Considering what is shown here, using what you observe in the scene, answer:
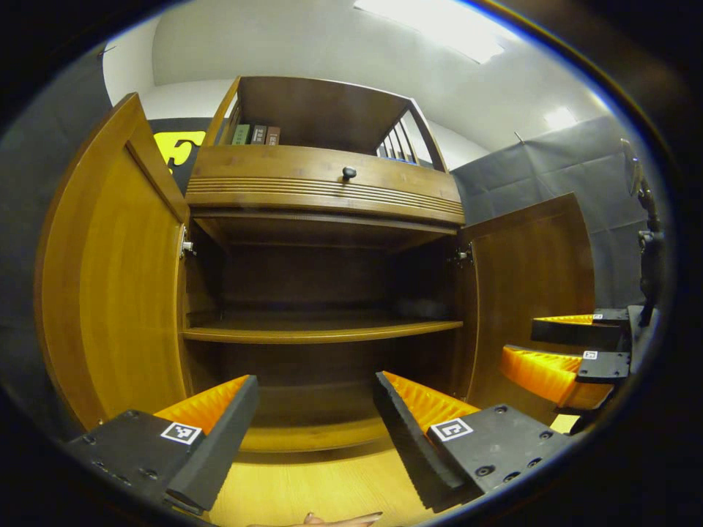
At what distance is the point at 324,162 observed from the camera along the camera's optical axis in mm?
409

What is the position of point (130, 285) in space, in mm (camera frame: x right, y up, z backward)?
(-185, -21, -132)

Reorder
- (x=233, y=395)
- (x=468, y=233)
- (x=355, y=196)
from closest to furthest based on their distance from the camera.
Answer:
(x=233, y=395) < (x=355, y=196) < (x=468, y=233)

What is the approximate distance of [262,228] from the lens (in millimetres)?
492

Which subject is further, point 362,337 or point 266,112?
point 266,112

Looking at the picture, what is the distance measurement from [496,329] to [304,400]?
52.1 cm

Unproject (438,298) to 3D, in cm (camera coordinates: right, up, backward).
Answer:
(22.0, -9.6, -55.6)

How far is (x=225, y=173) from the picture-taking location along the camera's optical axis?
33.9cm

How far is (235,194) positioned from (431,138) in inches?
22.17

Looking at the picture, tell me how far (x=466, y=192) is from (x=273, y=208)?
1.286 meters

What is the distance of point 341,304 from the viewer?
2.385 ft

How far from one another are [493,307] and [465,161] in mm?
2254

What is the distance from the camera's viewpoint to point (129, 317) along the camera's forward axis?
126mm

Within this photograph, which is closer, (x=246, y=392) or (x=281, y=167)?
(x=246, y=392)

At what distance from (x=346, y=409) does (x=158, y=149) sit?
2.235 feet

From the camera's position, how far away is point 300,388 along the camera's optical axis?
614 millimetres

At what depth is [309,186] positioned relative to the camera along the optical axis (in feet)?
1.266

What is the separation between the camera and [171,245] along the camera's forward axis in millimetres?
244

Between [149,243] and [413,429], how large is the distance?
0.890 ft

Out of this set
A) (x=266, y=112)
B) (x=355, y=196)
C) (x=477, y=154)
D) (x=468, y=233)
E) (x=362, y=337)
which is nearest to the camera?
(x=362, y=337)

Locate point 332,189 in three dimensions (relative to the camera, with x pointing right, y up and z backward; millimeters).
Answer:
(-30, 149, -399)

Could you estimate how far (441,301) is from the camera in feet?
1.774
